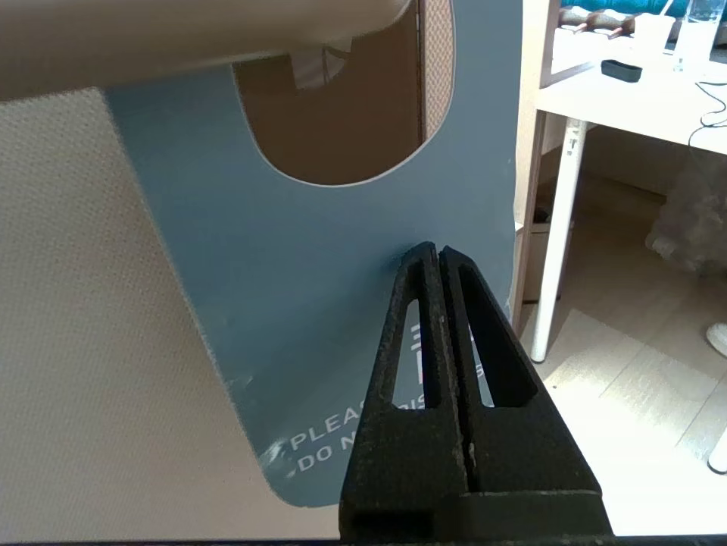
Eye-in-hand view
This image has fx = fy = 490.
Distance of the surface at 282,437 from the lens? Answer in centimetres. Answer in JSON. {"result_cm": 14.0}
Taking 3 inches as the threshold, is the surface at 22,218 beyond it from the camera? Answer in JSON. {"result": true}
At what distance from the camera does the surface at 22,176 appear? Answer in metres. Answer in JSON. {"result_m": 0.124}
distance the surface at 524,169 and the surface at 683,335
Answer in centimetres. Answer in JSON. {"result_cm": 76.6}
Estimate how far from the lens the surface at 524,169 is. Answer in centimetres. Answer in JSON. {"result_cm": 103.6}
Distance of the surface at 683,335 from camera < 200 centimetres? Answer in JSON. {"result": true}
